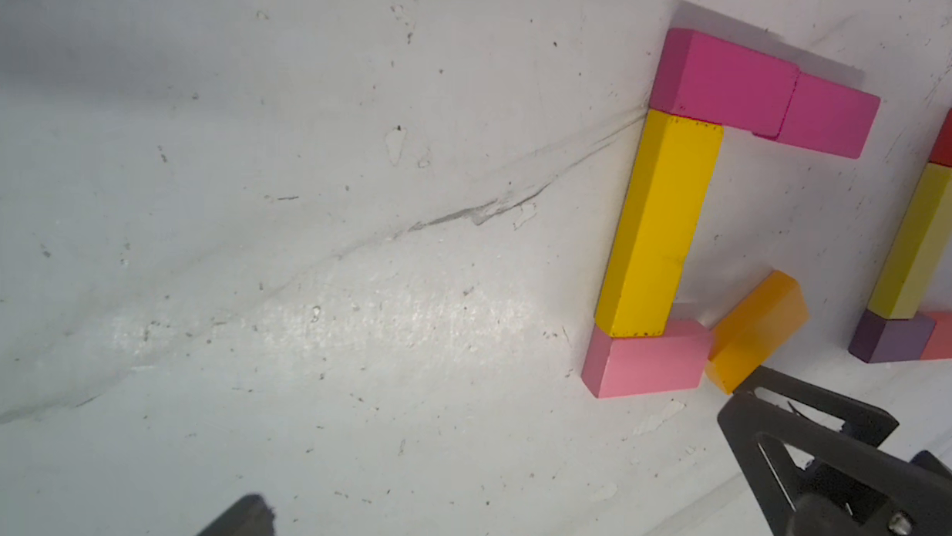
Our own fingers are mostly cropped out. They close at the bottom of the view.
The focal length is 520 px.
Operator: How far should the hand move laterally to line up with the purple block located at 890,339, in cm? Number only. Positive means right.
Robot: 21.8
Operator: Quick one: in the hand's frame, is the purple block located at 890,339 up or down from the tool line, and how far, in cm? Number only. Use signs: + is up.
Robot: -11.2
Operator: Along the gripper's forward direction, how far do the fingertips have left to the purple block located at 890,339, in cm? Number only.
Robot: 19.5
